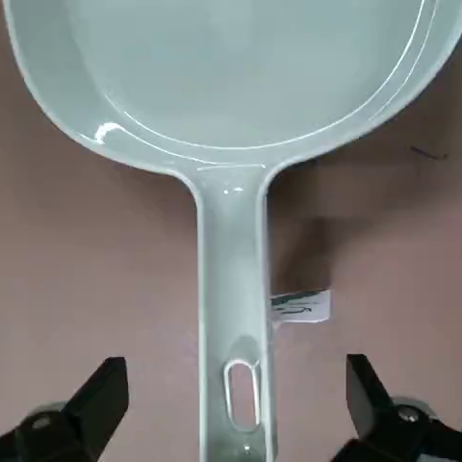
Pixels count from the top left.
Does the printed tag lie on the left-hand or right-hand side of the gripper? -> right
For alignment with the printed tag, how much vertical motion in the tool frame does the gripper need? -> up 0.001m
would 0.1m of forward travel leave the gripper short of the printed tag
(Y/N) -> N
